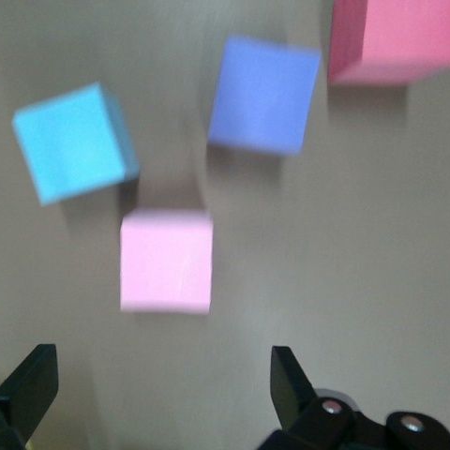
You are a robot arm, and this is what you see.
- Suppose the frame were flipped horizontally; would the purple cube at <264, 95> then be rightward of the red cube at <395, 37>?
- Yes
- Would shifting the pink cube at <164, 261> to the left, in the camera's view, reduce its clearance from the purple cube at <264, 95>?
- No
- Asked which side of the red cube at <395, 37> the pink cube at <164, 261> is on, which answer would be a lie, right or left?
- Right
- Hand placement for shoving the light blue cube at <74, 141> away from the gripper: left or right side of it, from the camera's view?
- Right
